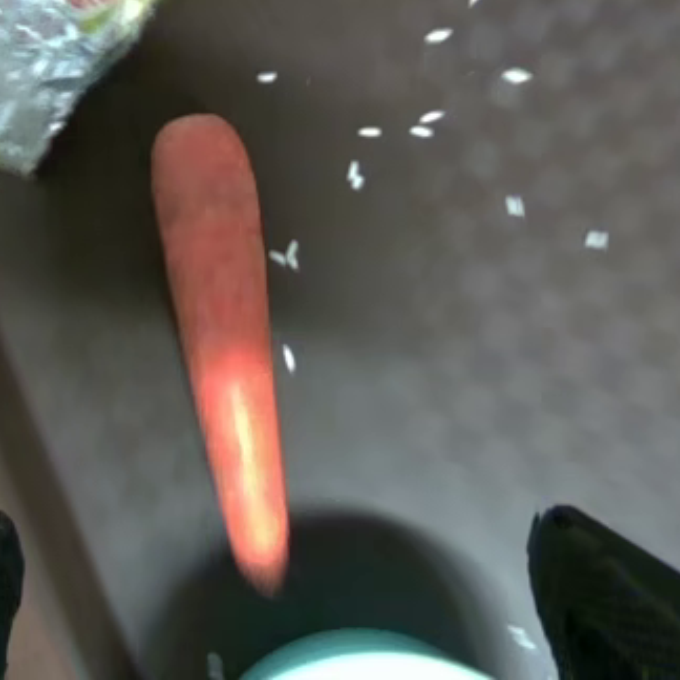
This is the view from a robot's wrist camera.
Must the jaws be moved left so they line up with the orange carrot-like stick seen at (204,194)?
Yes.
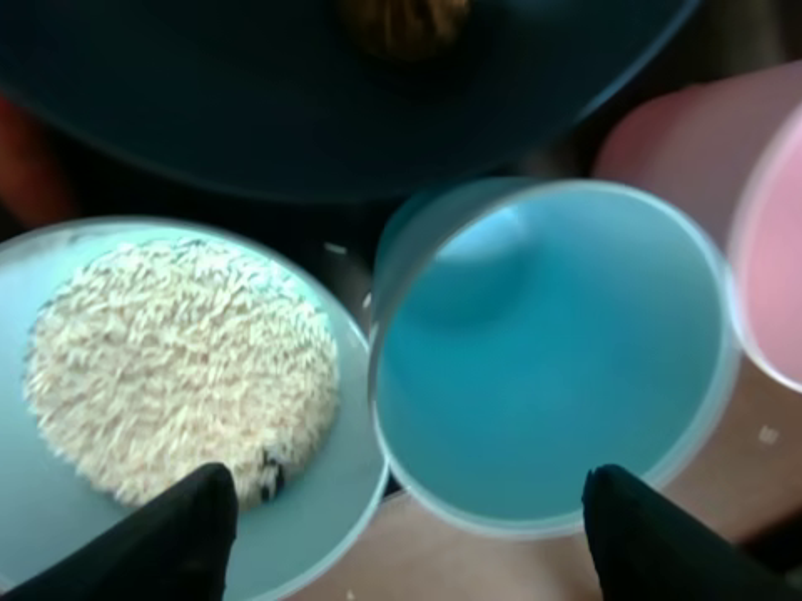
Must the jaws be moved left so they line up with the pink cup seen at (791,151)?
No.
